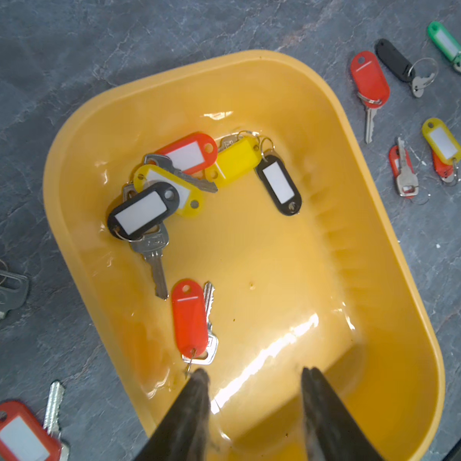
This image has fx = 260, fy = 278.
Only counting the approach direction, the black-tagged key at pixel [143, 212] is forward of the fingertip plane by 9.8 centimeters.
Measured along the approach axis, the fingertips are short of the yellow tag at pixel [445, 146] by 20.2 centimeters.
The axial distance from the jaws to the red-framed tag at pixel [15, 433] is 2.4 centimeters.
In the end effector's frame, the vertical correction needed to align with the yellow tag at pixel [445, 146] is 4.4 centimeters up.
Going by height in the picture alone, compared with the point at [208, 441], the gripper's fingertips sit higher.
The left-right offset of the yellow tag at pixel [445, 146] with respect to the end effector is 19.0 centimeters right.
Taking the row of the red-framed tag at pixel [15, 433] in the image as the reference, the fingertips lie above it.
